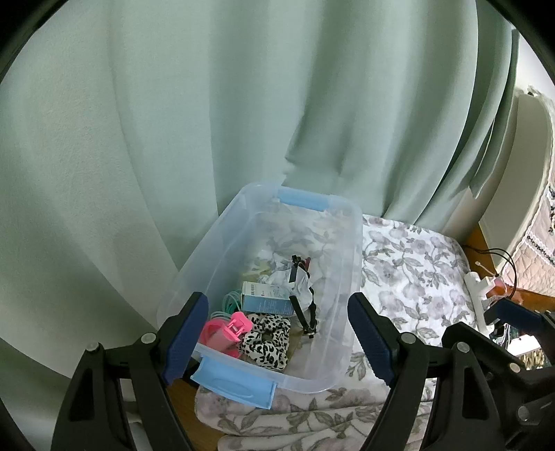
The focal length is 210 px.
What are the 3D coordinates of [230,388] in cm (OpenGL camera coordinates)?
(-4.7, -15.8, -17.9)

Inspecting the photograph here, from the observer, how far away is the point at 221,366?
0.20 m

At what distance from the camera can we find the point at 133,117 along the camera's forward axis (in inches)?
6.55

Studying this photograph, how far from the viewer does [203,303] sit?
105mm

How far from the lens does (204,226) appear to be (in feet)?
1.25

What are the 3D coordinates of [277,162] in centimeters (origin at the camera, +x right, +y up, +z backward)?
(0.5, 18.0, -49.1)

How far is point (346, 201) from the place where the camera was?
348 millimetres

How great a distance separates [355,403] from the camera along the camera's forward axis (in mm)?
244

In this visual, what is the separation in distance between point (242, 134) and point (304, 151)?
0.17 meters

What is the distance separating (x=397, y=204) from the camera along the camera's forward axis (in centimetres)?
50.0

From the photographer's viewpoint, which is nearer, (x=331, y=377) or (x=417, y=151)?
(x=331, y=377)

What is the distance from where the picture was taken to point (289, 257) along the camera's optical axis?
0.47 metres

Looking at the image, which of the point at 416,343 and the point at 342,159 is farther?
the point at 342,159

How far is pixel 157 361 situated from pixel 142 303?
17.5 cm

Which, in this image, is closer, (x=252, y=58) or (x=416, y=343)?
(x=416, y=343)

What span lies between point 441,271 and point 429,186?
0.23 meters

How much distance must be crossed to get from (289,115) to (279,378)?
45.5cm

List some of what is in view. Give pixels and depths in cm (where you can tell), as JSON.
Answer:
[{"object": "black strap", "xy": [298, 312], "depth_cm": 26.6}, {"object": "leopard-print scrunchie", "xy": [267, 334], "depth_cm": 24.9}, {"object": "green curtain", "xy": [173, 121], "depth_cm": 21.7}, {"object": "small blue box", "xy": [265, 300], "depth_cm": 26.8}, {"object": "clear plastic container", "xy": [350, 250]}, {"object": "pink hair clip", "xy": [238, 326], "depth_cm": 23.5}]
